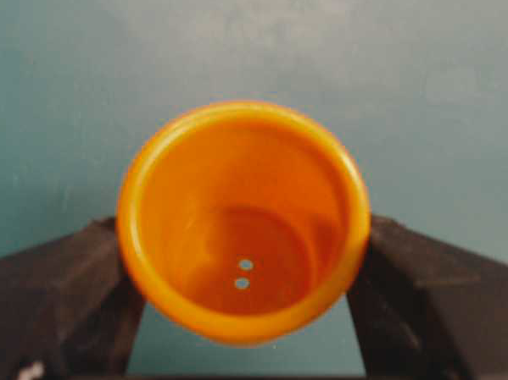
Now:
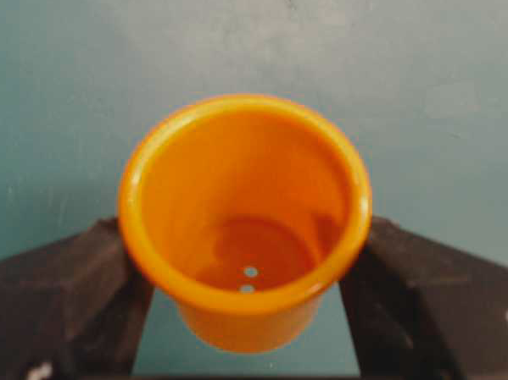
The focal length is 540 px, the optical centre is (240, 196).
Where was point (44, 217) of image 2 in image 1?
[50, 206]
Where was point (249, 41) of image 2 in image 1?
[250, 29]
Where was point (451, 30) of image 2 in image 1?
[452, 14]
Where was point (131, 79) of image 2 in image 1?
[134, 69]
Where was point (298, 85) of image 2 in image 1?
[298, 72]
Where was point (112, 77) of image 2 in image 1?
[115, 67]
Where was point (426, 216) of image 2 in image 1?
[426, 200]
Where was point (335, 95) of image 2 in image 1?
[336, 81]
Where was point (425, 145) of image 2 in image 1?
[425, 130]
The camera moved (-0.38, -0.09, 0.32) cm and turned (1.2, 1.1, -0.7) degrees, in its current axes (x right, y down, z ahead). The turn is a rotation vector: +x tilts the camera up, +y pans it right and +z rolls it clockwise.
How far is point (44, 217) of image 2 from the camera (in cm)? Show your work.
Same point in image 1: (50, 206)
Lens distortion: small
Without the rotation = (50, 206) rotated by (-1.2, -1.1, 0.7) degrees = (38, 215)
Disparity in x = 38 − 44 = -6 px, too small to triangulate
Estimated depth ≈ 22.6 cm
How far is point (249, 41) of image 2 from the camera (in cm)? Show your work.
Same point in image 1: (250, 29)
Lens distortion: small
Without the rotation = (250, 29) rotated by (-1.2, -1.1, 0.7) degrees = (242, 41)
Disparity in x = 242 − 249 = -7 px, too small to triangulate
Estimated depth ≈ 26.6 cm
